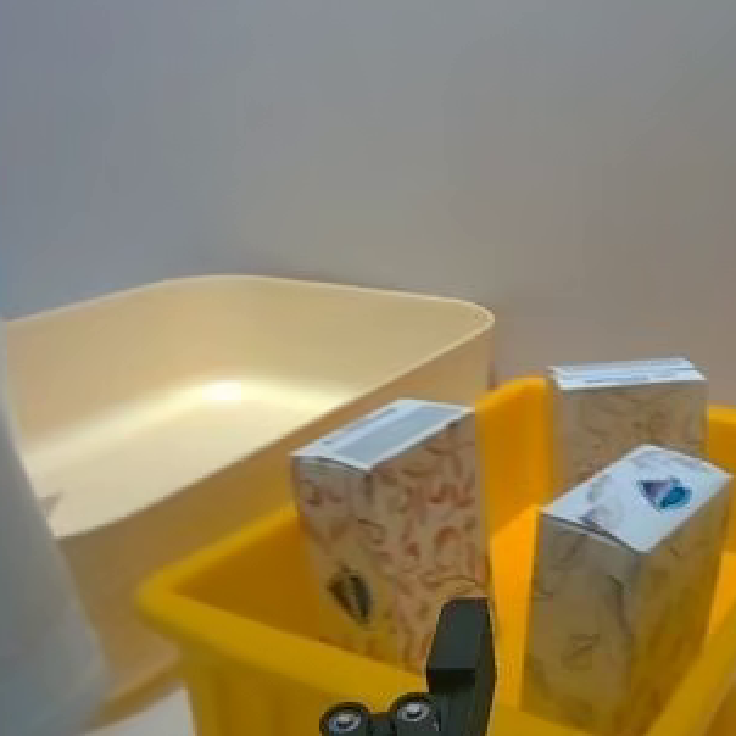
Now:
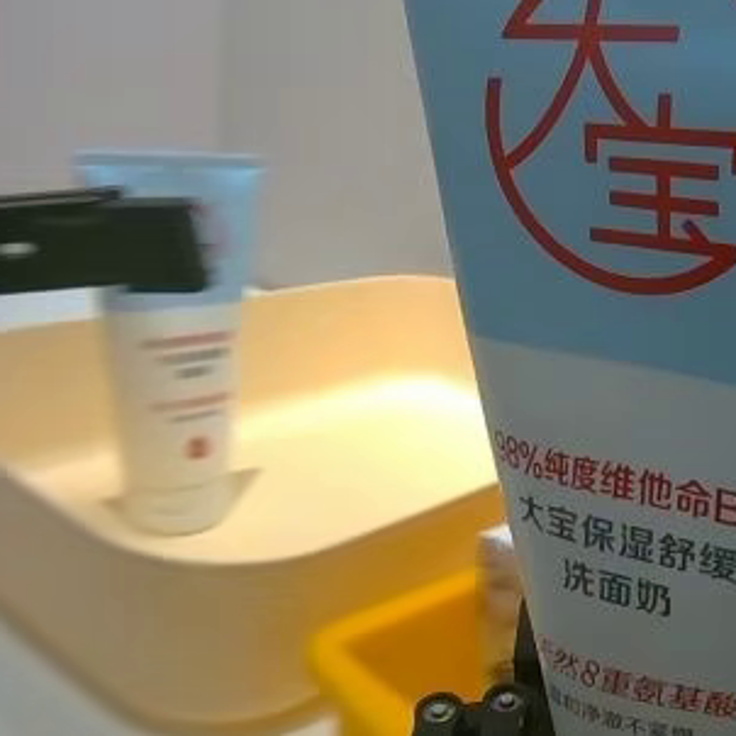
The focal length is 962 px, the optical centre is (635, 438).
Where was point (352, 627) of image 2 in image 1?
[179, 571]
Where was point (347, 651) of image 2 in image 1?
[178, 592]
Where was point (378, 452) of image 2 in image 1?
[183, 453]
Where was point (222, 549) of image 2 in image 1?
hidden
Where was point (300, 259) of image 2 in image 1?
[57, 293]
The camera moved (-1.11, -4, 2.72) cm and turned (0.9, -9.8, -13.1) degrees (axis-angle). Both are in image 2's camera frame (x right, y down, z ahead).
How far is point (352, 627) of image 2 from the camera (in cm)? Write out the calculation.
In image 1: (179, 571)
Lens distortion: small
Without the rotation = (179, 571) rotated by (-0.9, 9.8, 13.1) degrees = (347, 495)
Disparity in y = 495 - 627 = -132 px
Pixels from centre = 495 - 438 = 57 px
Depth = (focal length * move down - pixels from centre * move ahead) / disparity = (962 * (-4) - 57 * 2.72) / (-132) = (-3848 - 155.04) / (-132) = -4003.04 / (-132) = 30.3 cm
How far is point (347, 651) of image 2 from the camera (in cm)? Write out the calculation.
In image 1: (178, 592)
Lens distortion: small
Without the rotation = (178, 592) rotated by (-0.9, 9.8, 13.1) degrees = (342, 514)
Disparity in y = 514 - 651 = -137 px
Pixels from centre = 514 - 438 = 76 px
Depth = (focal length * move down - pixels from centre * move ahead) / disparity = (962 * (-4) - 76 * 2.72) / (-137) = (-3848 - 206.72) / (-137) = -4054.72 / (-137) = 29.6 cm
